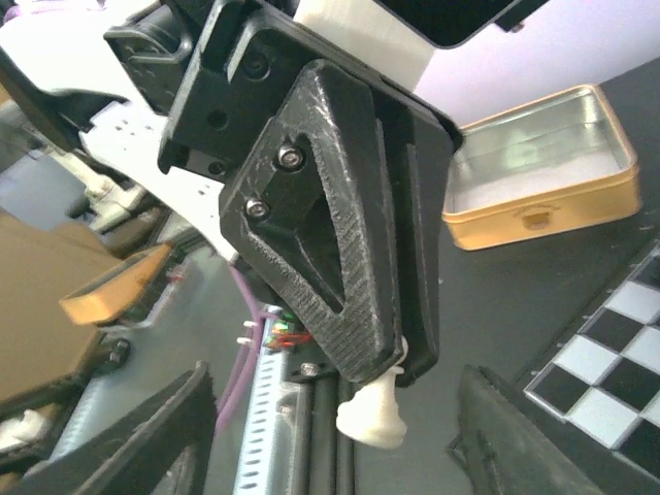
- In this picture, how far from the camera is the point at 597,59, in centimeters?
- Estimated at 59.7 centimeters.
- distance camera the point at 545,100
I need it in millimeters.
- Estimated at 500 millimeters.
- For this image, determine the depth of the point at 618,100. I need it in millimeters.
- 513 millimeters from the camera.
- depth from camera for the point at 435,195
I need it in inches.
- It's 4.6 inches away.
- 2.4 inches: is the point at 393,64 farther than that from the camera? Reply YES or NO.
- YES
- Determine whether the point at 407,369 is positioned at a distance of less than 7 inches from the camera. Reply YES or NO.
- YES
